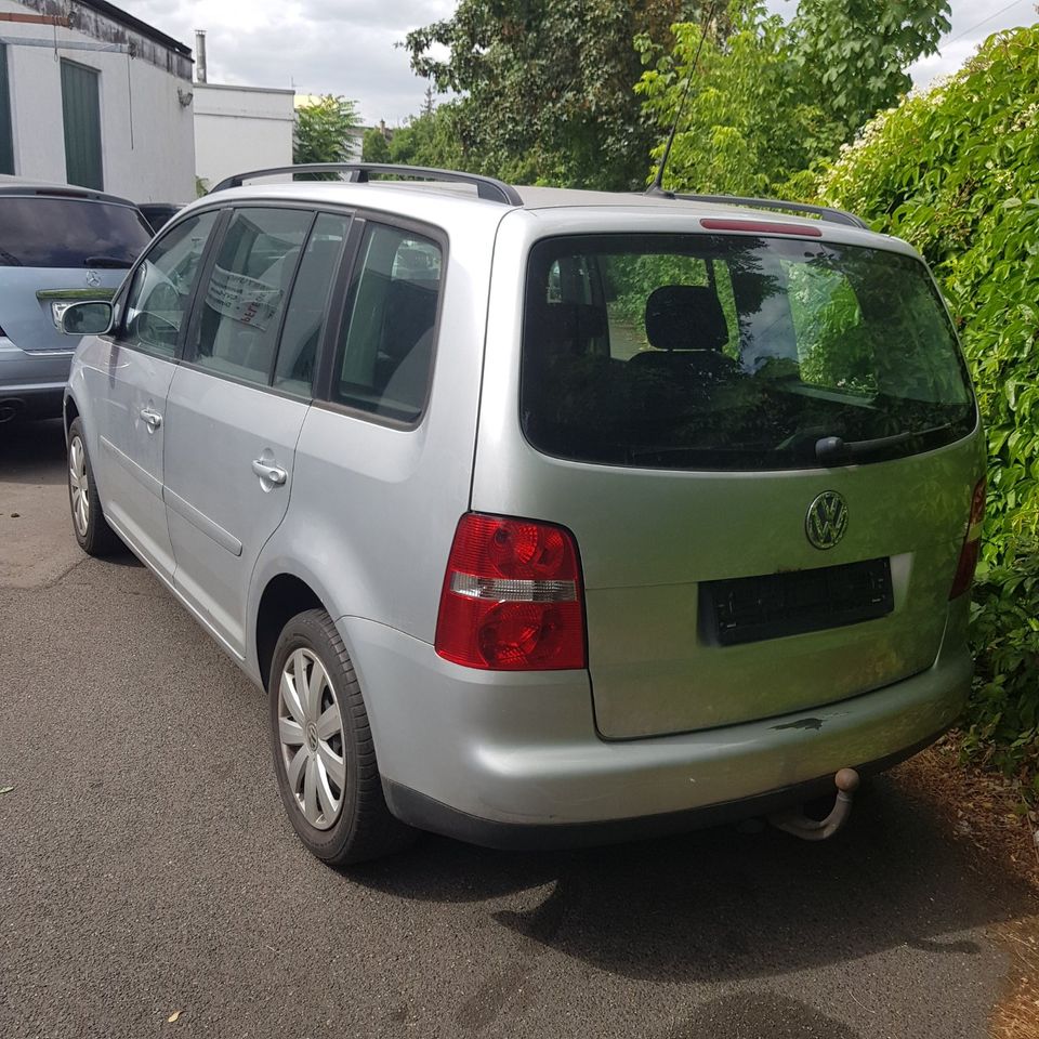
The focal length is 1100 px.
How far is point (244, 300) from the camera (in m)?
3.62
